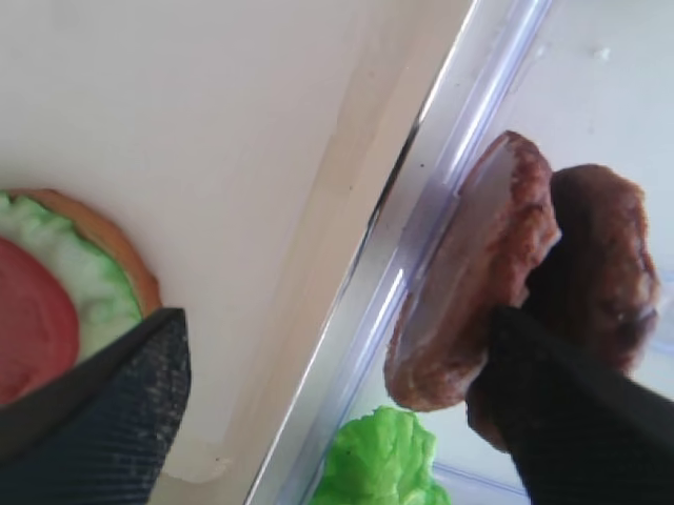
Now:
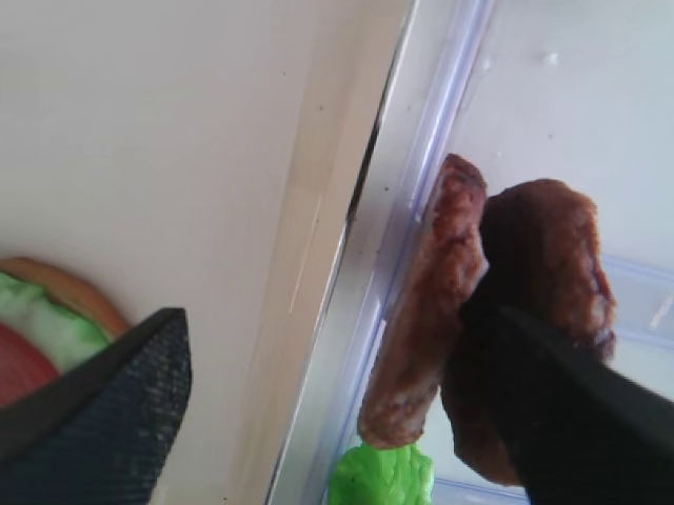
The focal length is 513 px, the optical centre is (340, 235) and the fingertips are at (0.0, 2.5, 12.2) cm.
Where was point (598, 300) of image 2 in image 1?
[645, 278]
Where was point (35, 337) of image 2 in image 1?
[57, 268]
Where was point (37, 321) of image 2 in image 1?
[61, 253]
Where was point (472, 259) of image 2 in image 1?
[548, 226]
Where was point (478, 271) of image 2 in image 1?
[551, 239]
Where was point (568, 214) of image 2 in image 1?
[616, 197]
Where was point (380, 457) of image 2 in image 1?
[379, 431]
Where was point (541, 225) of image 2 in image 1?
[590, 206]
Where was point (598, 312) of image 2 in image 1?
[644, 289]
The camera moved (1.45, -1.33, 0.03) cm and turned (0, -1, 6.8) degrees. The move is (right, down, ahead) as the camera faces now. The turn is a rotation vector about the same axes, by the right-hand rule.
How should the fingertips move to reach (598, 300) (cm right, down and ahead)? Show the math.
Match in image 1: (645, 278)
Lens distortion: small
With the camera's turn undone = (645, 278) rotated by (0, 1, -6.8) degrees = (660, 241)
Shift in x = 660 - 598 = 62 px
Pixels from centre = 660 - 340 = 320 px
Depth = (focal length × move right - pixels from centre × move ahead) / shift = (513 × 1.45 - 320 × 0.03) / 62 = (743.85 - 9.6) / 62 = 734.25 / 62 = 11.8 cm
Right of the camera = (x - centre x) × depth / focal length = (598 - 340) × 11.8 / 513 = 5.9 cm
Down from the camera = (y - centre y) × depth / focal length = (300 - 235) × 11.8 / 513 = 1.5 cm
From the fingertips = (right, down, depth) - fingertips = (5.9, 1.5, 11.8) - (0.0, 2.5, 12.2) = (5.9, -1.0, -0.4) cm
Would closing now pinch that exact spot? no
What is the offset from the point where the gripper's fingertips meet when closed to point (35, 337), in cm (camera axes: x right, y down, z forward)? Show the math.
Match in image 1: (57, 268)
Lens distortion: small
With the camera's turn undone = (57, 268) rotated by (0, 1, -6.8) degrees = (74, 300)
Shift in x = 74 - 35 = 39 px
Pixels from centre = 74 - 340 = -266 px
Depth = (focal length × move right - pixels from centre × move ahead) / shift = (513 × 1.45 - (-266) × 0.03) / 39 = (743.85 - (-7.98)) / 39 = 751.83 / 39 = 19.3 cm
Right of the camera ≈ -11.3 cm
Down from the camera ≈ 3.8 cm
From the fingertips = (right, down, depth) - fingertips = (-11.3, 3.8, 19.3) - (0.0, 2.5, 12.2) = (-11.3, 1.3, 7.1) cm
Would closing now pinch that exact spot? no
